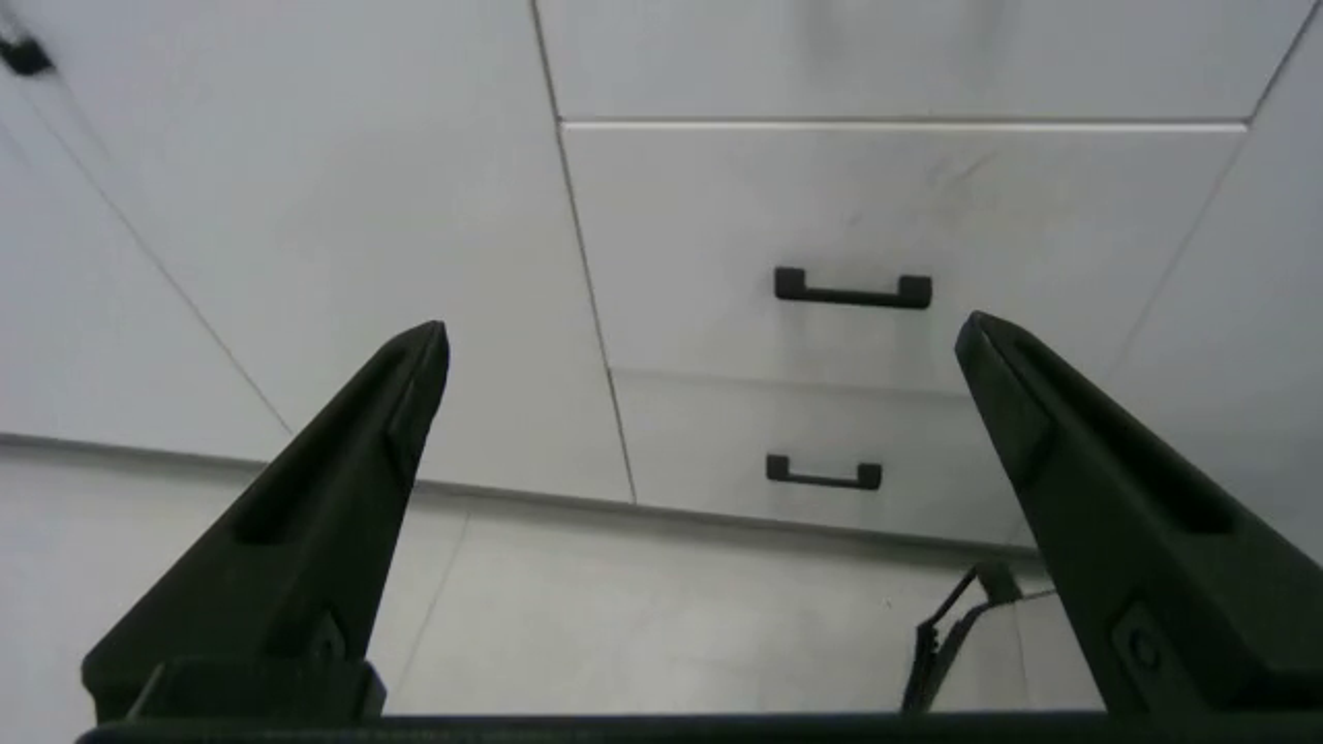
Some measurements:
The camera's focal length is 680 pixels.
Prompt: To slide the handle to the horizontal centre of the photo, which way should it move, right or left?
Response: left

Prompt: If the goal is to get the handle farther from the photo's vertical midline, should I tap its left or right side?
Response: left

